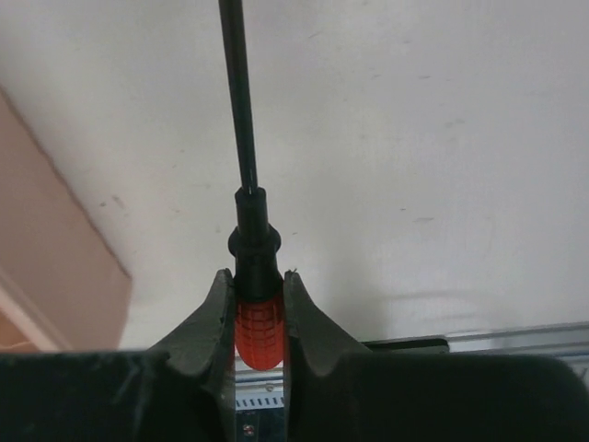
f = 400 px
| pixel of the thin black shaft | [239, 102] |
